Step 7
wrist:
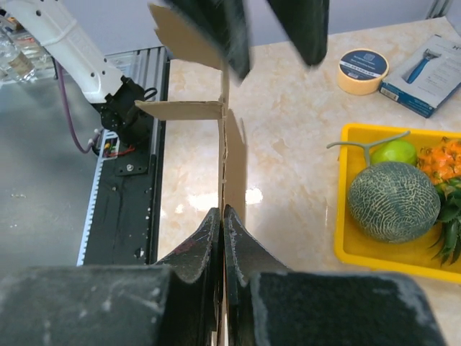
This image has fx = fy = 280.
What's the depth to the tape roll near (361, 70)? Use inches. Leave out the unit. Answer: 23.3
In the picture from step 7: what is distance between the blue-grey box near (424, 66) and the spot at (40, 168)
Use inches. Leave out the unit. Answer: 33.8
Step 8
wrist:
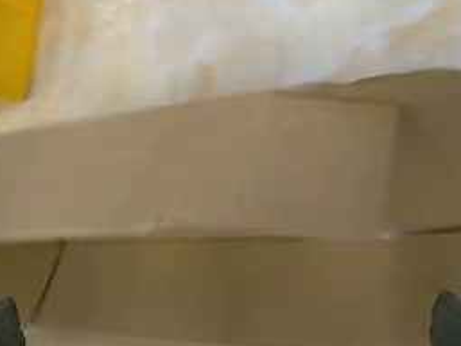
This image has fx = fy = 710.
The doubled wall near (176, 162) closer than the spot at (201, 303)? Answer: yes
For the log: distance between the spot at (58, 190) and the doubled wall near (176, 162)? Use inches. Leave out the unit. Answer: 1.9
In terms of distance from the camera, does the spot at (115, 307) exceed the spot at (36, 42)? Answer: no
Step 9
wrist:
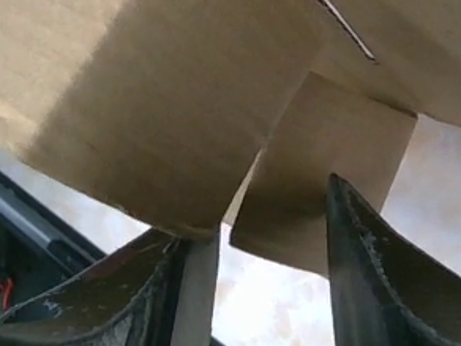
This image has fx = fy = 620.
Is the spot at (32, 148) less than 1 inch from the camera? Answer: no
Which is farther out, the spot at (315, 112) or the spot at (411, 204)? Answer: spot at (411, 204)
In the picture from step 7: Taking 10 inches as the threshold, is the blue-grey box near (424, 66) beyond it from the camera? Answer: yes
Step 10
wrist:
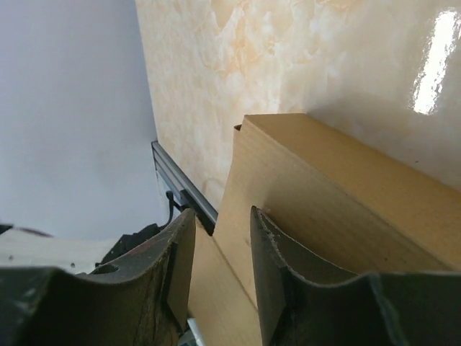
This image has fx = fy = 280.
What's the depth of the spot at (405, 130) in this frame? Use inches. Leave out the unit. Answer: 5.1
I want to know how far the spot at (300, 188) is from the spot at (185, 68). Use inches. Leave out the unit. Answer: 11.3
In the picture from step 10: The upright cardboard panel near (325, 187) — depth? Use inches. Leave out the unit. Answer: 4.4
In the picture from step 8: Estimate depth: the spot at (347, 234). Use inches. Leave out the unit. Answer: 7.1
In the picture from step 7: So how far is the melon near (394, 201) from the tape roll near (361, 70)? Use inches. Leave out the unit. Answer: 13.7
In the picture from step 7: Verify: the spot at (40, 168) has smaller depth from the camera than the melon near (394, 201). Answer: no
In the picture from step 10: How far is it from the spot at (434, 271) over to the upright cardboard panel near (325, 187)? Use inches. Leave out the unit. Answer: 1.7
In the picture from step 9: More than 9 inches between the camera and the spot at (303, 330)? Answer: yes
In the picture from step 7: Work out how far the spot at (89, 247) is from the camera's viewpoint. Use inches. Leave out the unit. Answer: 20.1
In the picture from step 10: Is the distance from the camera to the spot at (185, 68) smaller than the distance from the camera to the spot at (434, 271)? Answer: no
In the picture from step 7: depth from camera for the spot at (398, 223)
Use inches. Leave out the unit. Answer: 14.5
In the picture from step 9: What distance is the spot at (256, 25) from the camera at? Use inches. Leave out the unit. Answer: 4.0
